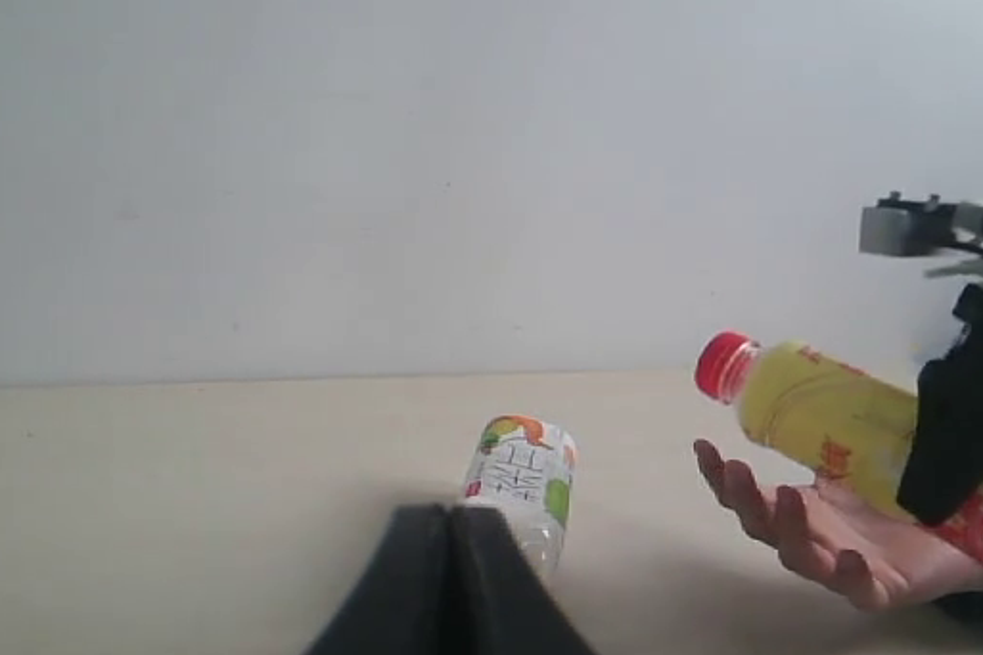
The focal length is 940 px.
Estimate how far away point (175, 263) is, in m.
0.647
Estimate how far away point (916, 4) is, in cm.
83.3
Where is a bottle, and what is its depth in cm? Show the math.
Position in the image: (520, 475)
Opposite edges: (464, 483), (567, 505)
Size in the image = sqrt((567 - 464)**2 + (505 - 483)**2) = 105 px
True size ~ 5.7 cm
Depth = focal length * true size / size in the image = 940 * 5.7 / 105 = 51.0 cm
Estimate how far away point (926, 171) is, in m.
0.933
